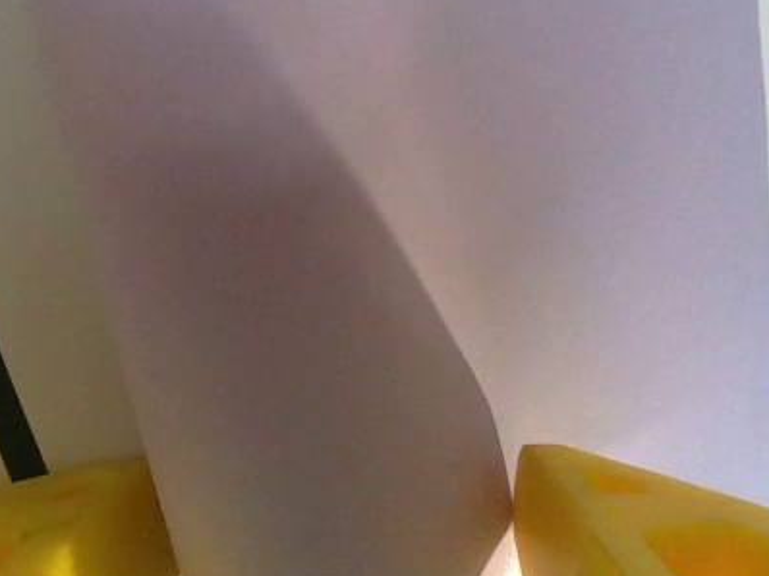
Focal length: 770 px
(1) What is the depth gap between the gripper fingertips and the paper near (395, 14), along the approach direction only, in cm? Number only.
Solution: 1.6
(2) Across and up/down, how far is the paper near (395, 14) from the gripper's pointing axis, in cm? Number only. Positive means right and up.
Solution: [0.7, 5.3]
